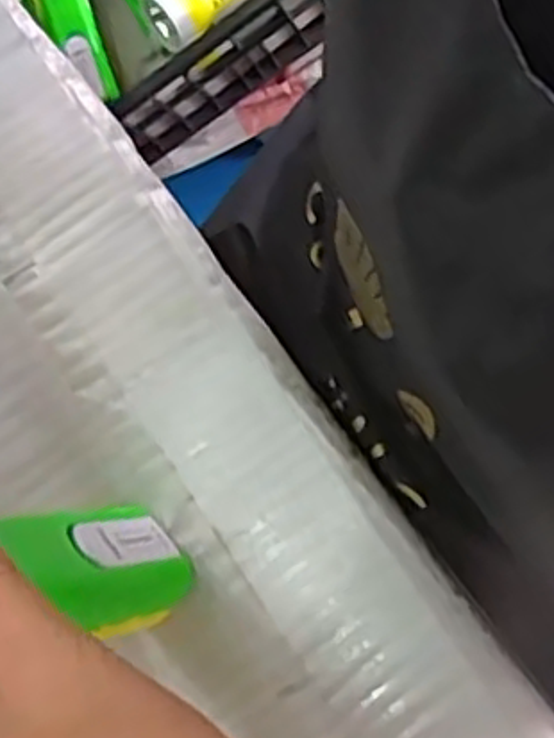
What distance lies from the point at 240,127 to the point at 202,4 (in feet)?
0.55

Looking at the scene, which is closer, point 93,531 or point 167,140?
point 93,531

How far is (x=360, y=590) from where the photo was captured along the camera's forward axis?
0.38 metres

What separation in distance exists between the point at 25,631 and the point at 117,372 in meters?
0.17

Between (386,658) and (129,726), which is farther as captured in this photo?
(386,658)

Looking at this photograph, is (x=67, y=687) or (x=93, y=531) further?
(x=93, y=531)

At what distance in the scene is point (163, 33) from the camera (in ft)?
2.82

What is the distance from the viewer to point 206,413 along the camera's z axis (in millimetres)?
400

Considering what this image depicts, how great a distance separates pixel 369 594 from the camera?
1.245ft

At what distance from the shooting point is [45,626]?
245 millimetres

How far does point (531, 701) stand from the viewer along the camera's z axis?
370mm

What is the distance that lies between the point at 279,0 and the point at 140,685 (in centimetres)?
66.6

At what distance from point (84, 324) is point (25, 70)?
0.392 feet

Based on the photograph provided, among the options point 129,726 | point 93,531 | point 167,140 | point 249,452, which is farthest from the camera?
point 167,140

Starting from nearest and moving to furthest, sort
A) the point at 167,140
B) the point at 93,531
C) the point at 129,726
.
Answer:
the point at 129,726, the point at 93,531, the point at 167,140

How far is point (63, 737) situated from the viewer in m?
0.22

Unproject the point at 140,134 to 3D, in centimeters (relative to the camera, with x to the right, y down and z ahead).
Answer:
(-11.8, -20.3, 88.6)

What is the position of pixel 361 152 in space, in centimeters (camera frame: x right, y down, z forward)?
(2.2, -5.7, 26.8)

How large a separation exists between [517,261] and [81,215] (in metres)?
0.24

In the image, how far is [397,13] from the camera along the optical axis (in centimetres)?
24.4

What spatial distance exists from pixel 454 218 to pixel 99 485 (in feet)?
0.70

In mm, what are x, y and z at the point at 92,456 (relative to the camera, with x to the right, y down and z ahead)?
(-70, 33, 401)

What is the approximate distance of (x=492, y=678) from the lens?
37.1 cm
